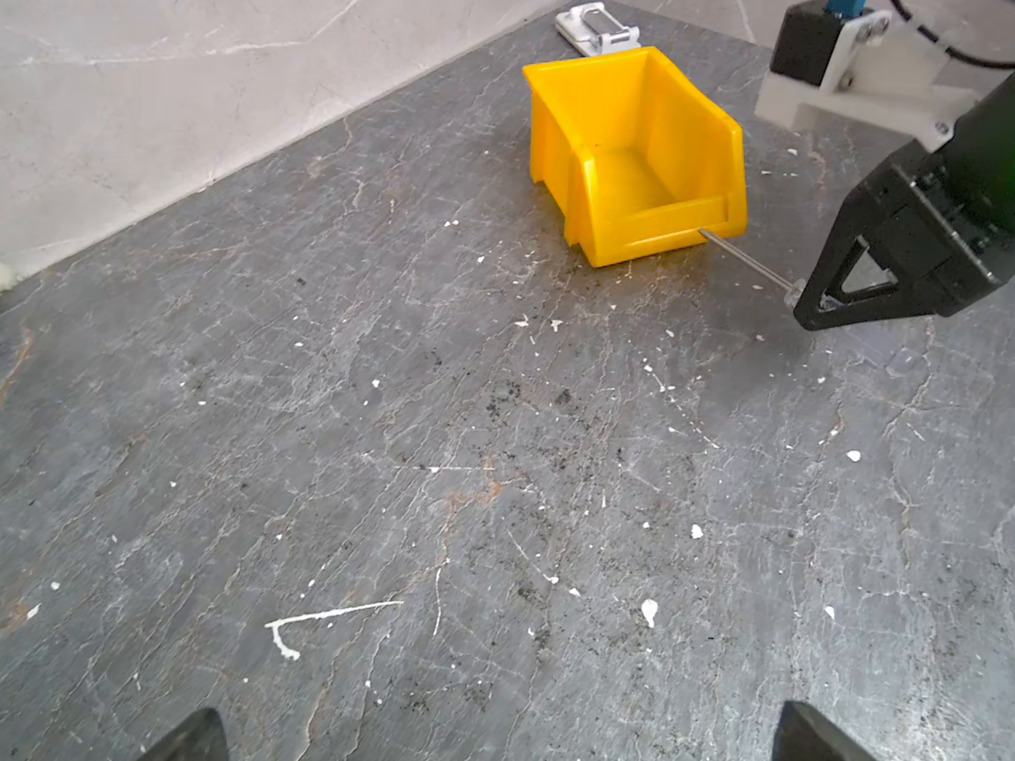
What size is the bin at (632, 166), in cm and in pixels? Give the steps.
True size ≈ 18.3 cm
Edges: (530, 171), (742, 138)
Size in the image = √((742 − 530)² + (171 − 138)²) = 215 px
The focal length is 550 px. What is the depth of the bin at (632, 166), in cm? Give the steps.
Distance = focal length × true size ÷ size in the image = 550 × 18.3 ÷ 215 = 46.8 cm
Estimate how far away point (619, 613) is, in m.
0.282
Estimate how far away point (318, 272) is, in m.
0.444
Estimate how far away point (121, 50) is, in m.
0.444
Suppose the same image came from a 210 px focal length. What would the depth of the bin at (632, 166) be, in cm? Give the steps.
Distance = focal length × true size ÷ size in the image = 210 × 18.3 ÷ 215 = 17.9 cm
